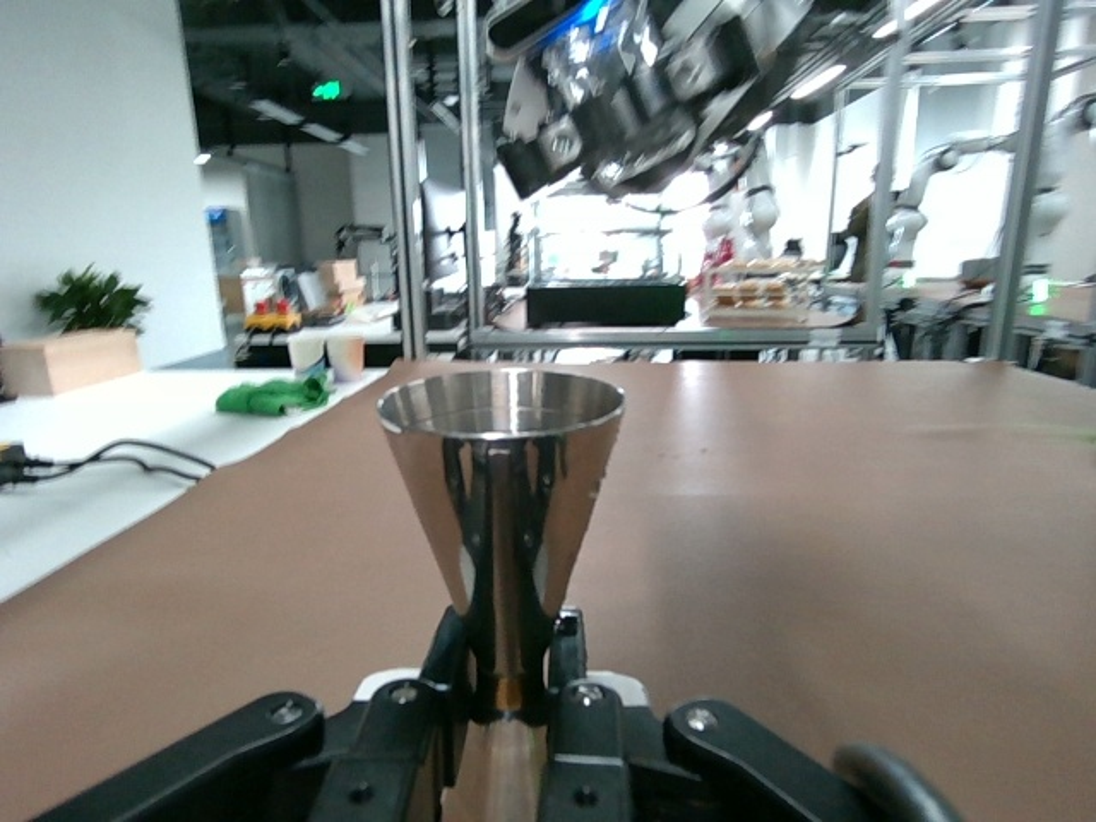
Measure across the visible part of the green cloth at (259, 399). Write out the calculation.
Actual span ≈ 17.0 cm
Endpoints: (216, 403), (330, 393)
Span in pixels = √((330 - 216)² + (403 - 393)²) = 114 px
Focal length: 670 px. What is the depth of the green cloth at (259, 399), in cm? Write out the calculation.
Distance = focal length · actual span / span in pixels = 670 · 17.0 / 114 = 99.9 cm
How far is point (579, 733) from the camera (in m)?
0.109
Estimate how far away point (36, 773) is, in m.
0.298
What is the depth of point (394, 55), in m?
1.207
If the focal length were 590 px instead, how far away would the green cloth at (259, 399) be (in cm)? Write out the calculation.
Distance = focal length · actual span / span in pixels = 590 · 17.0 / 114 = 88.0 cm
